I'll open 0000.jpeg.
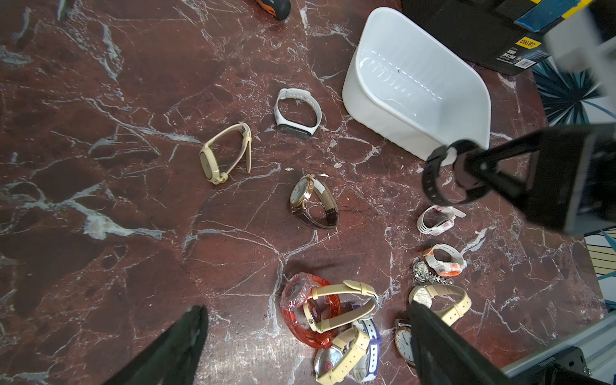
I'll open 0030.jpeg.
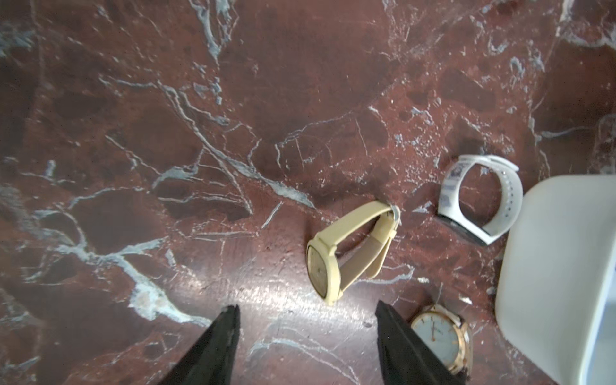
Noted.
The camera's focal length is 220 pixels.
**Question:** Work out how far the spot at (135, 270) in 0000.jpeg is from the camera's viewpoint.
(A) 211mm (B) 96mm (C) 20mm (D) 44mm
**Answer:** (A)

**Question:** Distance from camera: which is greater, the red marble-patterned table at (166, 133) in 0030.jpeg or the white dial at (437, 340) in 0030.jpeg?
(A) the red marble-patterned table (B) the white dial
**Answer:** (B)

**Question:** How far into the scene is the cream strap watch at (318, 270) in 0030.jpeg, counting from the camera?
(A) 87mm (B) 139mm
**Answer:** (B)

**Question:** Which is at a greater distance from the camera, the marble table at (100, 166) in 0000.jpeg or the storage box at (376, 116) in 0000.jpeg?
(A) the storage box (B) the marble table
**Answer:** (A)

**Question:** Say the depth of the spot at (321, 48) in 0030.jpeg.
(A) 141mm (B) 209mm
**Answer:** (A)

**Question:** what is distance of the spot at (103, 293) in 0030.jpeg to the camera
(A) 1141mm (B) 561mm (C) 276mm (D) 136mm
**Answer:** (D)

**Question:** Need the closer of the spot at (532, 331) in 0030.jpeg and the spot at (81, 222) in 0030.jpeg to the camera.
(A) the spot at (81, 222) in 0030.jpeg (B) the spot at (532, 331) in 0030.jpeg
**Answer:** (A)

